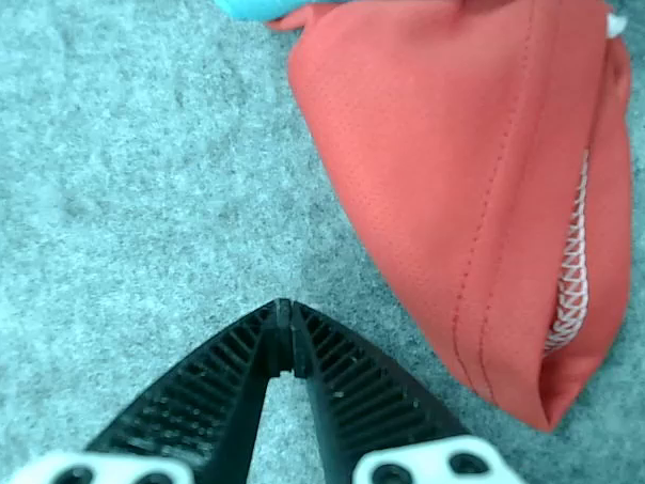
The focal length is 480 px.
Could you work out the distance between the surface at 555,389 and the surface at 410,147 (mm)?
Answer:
Best guess: 70 millimetres.
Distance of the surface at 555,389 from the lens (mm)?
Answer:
Its depth is about 122 millimetres.
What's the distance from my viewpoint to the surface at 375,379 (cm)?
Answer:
Looks like 9.9 centimetres.
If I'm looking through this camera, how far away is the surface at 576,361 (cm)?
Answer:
Looks like 12.1 centimetres.
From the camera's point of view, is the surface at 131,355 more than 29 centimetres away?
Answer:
no
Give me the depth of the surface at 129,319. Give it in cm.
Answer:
Around 14.7 centimetres.
